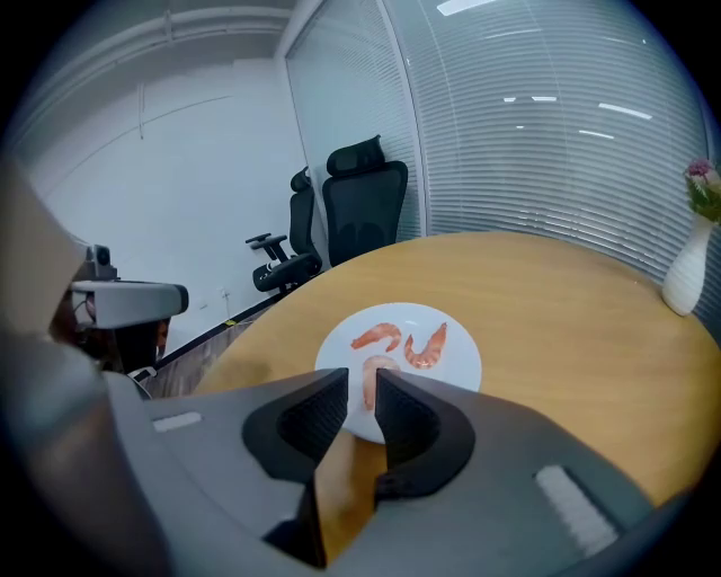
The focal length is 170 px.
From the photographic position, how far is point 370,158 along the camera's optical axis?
26.21 inches

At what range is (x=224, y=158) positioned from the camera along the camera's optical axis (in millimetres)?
999

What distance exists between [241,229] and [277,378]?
5.385 feet

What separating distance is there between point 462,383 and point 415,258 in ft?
0.92

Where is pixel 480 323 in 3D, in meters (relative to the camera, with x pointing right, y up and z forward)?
(0.137, -0.045, 0.172)

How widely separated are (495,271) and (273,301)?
1872 mm

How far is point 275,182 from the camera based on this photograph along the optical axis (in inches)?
51.19

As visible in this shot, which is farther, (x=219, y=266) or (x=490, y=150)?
(x=219, y=266)

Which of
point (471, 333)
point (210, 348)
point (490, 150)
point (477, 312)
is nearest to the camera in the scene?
point (471, 333)

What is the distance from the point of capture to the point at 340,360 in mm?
159

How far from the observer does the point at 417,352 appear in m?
0.15

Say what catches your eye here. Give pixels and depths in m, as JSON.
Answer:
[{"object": "plate", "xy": [462, 362], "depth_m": 0.129}]

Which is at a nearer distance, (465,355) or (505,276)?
(465,355)

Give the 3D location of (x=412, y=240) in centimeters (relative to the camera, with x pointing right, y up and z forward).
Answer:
(14.3, 12.8, 46.6)

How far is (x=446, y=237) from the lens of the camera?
453mm

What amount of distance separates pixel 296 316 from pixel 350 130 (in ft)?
3.48

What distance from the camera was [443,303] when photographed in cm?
21.4

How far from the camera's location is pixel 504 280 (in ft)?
0.76
